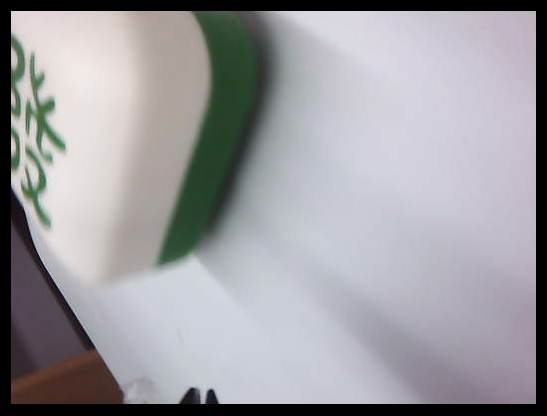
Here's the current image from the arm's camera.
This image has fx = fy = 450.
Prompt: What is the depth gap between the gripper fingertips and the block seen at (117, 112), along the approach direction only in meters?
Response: Approximately 0.054 m.

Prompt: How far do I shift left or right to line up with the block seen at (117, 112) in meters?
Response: Left: 0.025 m.

